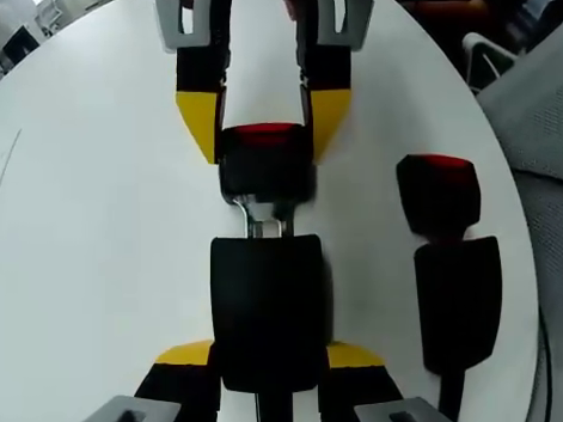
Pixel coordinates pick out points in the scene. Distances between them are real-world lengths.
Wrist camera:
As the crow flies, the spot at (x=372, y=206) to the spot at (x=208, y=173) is 105 mm.
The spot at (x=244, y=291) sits 102 mm from the camera.
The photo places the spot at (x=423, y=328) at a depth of 114 mm.
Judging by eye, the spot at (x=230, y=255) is 106 mm from the camera.
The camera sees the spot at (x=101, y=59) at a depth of 228 mm.
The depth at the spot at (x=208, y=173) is 158 mm.
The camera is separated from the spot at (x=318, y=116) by 122 mm.
